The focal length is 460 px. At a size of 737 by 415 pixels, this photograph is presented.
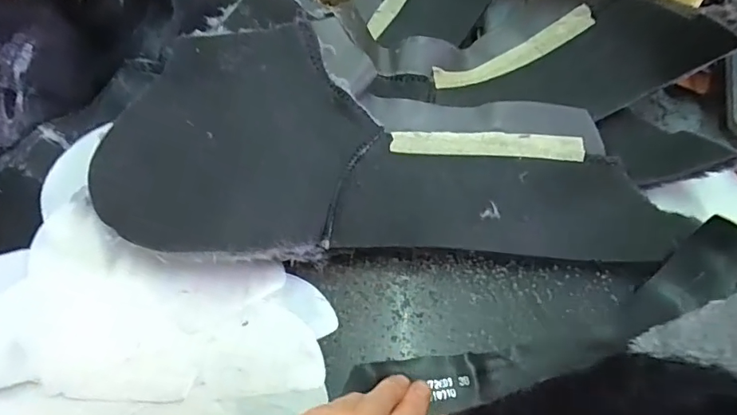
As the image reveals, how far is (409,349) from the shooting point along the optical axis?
30.4cm

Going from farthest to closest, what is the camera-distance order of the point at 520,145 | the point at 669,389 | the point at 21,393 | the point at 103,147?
the point at 520,145
the point at 103,147
the point at 21,393
the point at 669,389

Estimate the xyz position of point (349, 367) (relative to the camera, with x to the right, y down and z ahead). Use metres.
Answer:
(-0.012, 0.103, 0.296)

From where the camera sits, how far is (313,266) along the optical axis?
0.331 m

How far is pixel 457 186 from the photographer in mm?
333

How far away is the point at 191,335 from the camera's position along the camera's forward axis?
0.296 metres

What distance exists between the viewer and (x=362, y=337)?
0.307m

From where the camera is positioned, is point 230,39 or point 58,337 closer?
point 58,337

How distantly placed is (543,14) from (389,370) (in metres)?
0.336

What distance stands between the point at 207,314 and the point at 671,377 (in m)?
0.268

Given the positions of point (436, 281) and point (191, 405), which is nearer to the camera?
point (191, 405)

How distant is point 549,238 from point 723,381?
13.3 cm

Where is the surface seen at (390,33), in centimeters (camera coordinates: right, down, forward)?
(2.2, -17.5, 46.2)

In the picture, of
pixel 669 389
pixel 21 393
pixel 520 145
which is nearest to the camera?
pixel 669 389

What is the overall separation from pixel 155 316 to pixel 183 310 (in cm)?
1.6

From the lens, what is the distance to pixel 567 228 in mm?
330

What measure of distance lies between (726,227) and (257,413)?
31.4 cm

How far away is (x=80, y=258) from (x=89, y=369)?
7.0 cm

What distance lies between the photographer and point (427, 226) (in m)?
0.322

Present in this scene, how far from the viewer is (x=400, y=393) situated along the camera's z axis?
0.268 metres

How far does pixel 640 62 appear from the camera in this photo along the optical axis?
1.255 ft

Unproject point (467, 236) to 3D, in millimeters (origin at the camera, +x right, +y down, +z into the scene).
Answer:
(70, 20, 322)

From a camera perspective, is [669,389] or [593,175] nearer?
[669,389]
